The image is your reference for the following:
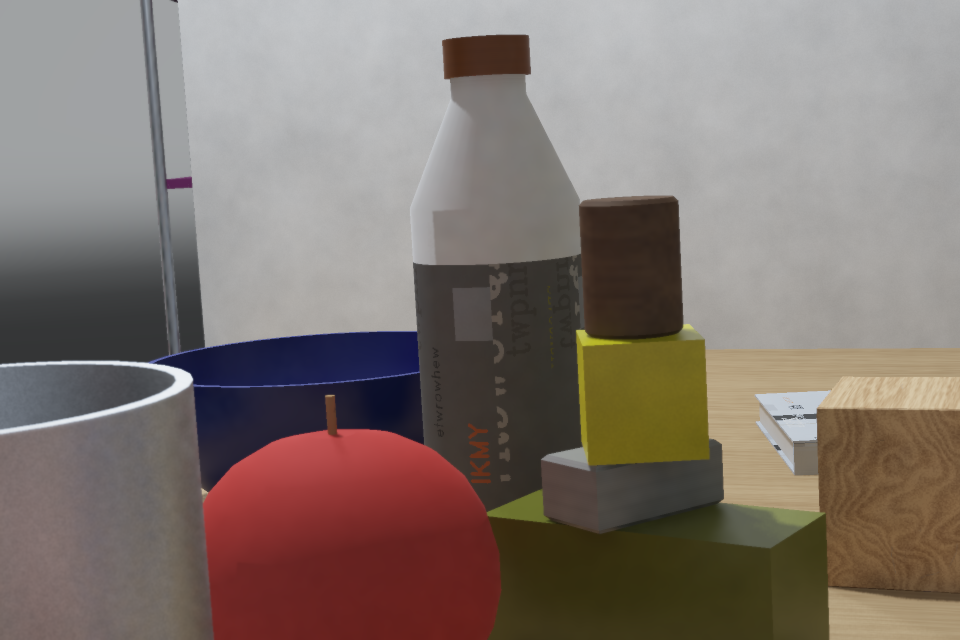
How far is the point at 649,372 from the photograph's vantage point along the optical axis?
1.368 feet

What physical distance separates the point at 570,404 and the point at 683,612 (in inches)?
4.31

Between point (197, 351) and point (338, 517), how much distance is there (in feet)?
1.087

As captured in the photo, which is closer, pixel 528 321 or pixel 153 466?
pixel 153 466

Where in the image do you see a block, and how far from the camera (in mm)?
[627, 489], 426 mm

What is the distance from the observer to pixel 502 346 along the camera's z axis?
497 mm

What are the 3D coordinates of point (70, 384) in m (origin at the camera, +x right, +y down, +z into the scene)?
(-0.086, 0.014, 0.316)

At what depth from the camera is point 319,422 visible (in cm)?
56.5

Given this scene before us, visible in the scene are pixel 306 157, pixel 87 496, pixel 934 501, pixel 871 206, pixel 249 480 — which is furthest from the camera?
pixel 306 157

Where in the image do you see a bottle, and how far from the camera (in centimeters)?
[496,278], 49.4 centimeters

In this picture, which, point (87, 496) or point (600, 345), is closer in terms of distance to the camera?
point (87, 496)

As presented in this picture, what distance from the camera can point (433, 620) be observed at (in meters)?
0.366

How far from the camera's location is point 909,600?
0.474 metres

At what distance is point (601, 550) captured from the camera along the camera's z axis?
1.407 ft

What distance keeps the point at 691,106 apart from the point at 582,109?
7.6 cm

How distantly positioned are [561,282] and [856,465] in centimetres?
11.3

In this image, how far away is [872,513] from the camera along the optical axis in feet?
1.587

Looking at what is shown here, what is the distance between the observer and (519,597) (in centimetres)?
44.7

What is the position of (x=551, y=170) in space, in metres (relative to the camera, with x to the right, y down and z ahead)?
(0.024, -0.050, 0.504)
